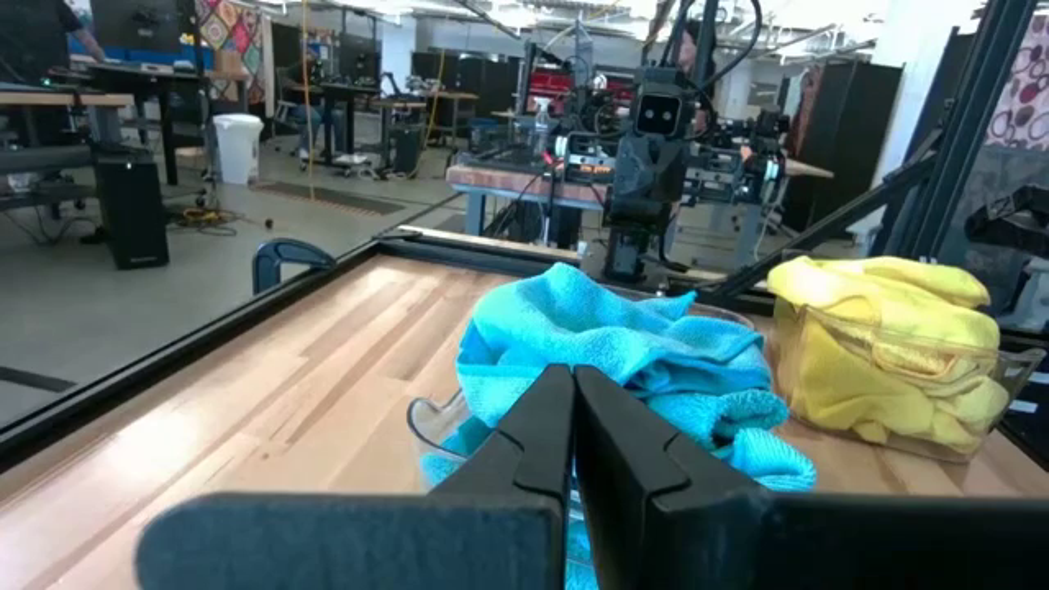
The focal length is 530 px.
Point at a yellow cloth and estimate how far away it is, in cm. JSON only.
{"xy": [894, 346], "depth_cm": 42.1}
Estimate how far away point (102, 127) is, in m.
3.104
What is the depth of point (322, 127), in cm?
484.6
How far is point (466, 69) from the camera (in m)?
4.685
